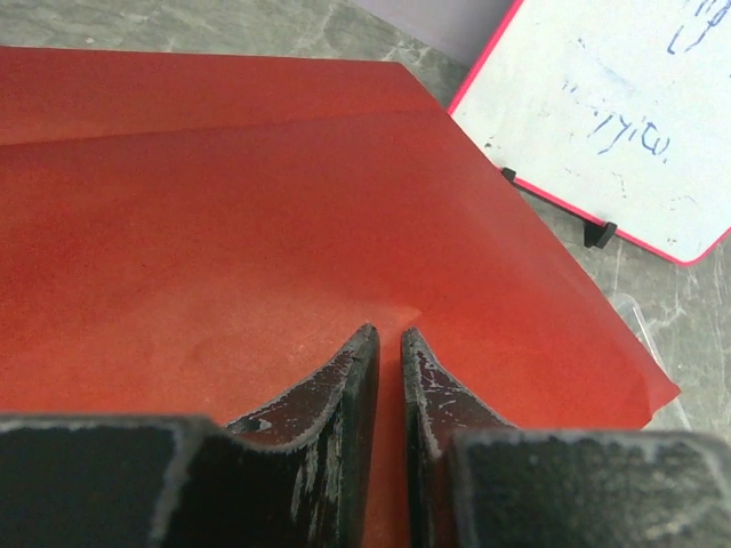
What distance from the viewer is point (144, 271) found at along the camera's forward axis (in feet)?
0.606

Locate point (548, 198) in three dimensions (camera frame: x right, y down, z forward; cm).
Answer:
(18.7, -7.8, 48.9)

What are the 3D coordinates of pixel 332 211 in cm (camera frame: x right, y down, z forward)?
(-1.4, -2.8, 22.8)

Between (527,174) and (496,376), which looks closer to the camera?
(496,376)

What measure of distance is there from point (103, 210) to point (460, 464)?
199 mm

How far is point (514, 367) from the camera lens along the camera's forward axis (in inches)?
7.60

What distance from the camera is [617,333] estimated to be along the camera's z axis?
22.2 centimetres

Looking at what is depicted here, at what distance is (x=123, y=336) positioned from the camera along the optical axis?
168mm

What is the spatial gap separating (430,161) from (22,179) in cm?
18.6

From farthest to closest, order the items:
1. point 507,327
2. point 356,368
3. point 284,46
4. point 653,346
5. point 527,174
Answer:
point 653,346 → point 527,174 → point 284,46 → point 507,327 → point 356,368

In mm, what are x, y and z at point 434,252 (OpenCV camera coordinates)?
(33, -10, 229)

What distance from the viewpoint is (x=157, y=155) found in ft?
0.720

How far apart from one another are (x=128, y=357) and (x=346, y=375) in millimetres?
95

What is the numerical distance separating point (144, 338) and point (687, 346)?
634 millimetres

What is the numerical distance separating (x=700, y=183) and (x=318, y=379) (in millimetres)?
572

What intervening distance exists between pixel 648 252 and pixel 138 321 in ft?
1.994

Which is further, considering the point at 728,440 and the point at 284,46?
the point at 728,440

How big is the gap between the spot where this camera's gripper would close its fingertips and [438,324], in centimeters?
5.7

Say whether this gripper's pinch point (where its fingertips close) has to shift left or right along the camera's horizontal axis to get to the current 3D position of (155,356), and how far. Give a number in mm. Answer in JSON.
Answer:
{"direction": "left", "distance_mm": 75}

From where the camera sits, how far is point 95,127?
220mm

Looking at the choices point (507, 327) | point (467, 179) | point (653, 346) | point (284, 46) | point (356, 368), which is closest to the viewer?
point (356, 368)

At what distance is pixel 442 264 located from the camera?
0.226 m

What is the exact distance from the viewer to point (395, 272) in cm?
21.4

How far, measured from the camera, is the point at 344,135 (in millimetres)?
268

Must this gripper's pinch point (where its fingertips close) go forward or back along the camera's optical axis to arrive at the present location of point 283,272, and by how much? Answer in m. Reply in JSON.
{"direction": "forward", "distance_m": 0.050}

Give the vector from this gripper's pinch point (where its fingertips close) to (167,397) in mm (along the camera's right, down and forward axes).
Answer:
(-69, 20, 10)

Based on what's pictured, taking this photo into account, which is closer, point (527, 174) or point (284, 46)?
point (284, 46)
